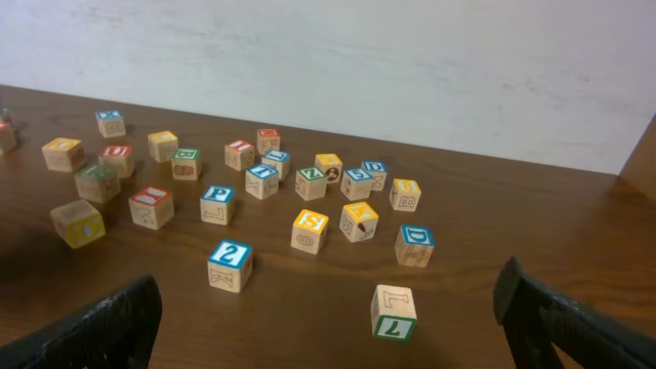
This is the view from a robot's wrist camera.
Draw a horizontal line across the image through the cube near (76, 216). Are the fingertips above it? No
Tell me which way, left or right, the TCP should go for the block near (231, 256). Left
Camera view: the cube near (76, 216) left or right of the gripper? Left
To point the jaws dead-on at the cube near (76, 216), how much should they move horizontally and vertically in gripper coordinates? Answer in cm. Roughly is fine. Left by 23cm, down by 8cm
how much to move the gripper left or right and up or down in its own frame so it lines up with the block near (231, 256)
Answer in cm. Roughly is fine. Left by 8cm, down by 10cm
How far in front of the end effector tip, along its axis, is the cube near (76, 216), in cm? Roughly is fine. 19cm
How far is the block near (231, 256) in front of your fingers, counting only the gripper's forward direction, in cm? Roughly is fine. 16cm
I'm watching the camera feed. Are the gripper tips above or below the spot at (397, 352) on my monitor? Above
